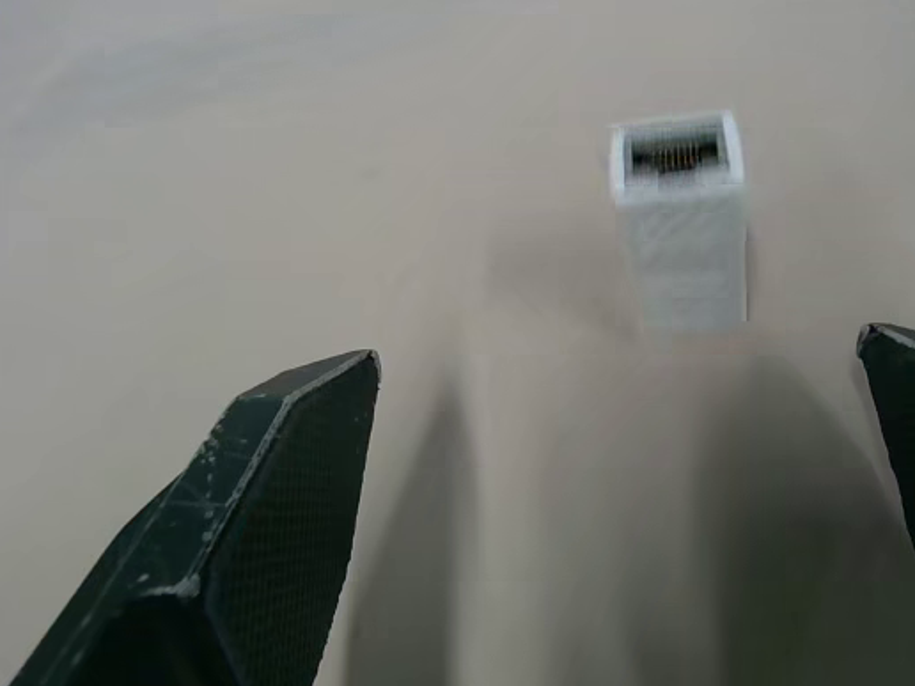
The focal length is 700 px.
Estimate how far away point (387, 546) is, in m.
0.11
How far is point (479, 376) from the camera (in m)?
0.12
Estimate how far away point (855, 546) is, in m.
0.09
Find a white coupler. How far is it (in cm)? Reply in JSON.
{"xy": [678, 218], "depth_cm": 10.5}
